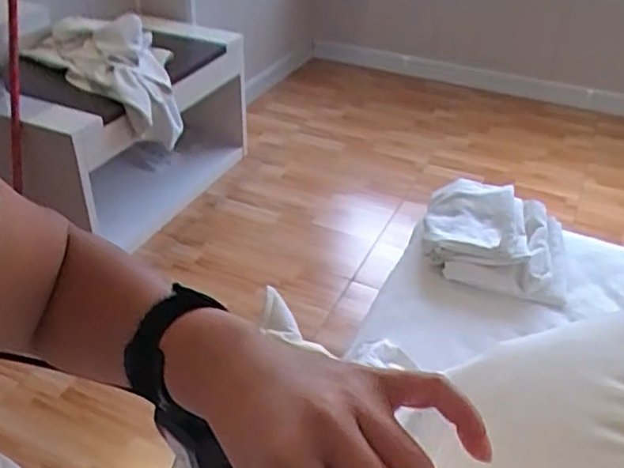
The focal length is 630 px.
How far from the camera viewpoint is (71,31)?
166.4 cm

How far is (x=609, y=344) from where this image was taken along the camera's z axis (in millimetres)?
669

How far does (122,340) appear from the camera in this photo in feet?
1.22

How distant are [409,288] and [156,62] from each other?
2.968 feet

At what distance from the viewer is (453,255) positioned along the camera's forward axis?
1.09 meters

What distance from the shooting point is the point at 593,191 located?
2.32 metres

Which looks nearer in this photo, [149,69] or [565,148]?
[149,69]

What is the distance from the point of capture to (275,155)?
2.04 meters

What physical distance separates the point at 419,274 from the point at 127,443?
748 millimetres

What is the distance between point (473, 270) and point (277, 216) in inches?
35.61

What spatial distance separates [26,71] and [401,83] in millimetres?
1248

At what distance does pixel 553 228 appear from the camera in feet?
3.86

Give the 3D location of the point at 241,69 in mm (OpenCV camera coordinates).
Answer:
(-194, -453, 1729)

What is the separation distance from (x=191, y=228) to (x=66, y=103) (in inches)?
21.99

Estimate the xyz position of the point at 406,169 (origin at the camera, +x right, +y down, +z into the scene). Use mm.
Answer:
(324, -220, 2136)

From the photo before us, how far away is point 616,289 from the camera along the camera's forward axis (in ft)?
3.75

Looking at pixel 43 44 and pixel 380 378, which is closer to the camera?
pixel 380 378

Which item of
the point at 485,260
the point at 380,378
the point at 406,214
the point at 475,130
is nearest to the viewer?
the point at 380,378

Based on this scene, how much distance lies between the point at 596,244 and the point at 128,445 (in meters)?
1.06

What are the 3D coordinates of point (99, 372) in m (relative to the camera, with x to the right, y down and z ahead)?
(-0.132, 0.086, 0.388)

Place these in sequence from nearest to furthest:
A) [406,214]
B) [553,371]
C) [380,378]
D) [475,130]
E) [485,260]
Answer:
[380,378]
[553,371]
[485,260]
[406,214]
[475,130]

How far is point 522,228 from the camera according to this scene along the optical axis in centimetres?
116.5
